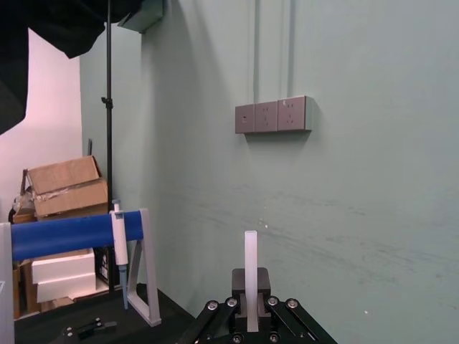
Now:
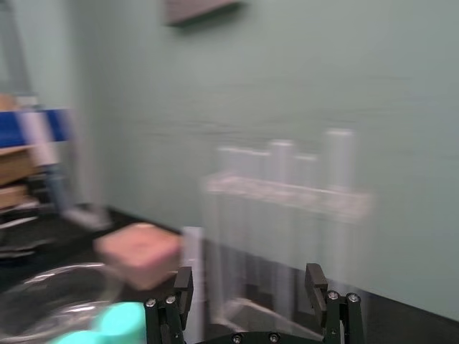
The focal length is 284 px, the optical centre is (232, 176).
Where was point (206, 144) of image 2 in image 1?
[259, 242]
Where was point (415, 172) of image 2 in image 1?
out of view
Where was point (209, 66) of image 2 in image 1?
[270, 174]
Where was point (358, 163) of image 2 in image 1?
[417, 307]
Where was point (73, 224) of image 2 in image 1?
[129, 312]
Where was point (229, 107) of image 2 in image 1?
[286, 215]
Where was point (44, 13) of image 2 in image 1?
[135, 98]
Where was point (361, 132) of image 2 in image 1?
[422, 277]
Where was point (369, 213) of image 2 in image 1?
out of view
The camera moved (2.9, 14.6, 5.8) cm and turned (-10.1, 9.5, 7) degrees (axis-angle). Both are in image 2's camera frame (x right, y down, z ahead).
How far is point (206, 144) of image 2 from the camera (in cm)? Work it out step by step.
Same point in image 1: (259, 242)
Lens distortion: small
Corrected for the turn = (259, 242) rotated by (10.1, -9.5, -7) degrees = (216, 190)
Disparity in y = 190 − 144 = 46 px
Pixels from centre = 190 − 176 = 14 px
Depth = (focal length × move down − pixels from centre × move ahead) ÷ disparity = (284 × 14.6 − 14 × 5.8) ÷ 46 = (4146.4 − 81.2) ÷ 46 = 4065.2 ÷ 46 = 88.4 cm
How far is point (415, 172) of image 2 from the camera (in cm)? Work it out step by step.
Same point in image 1: out of view, so can't triangulate
Estimated depth ≈ 54.4 cm
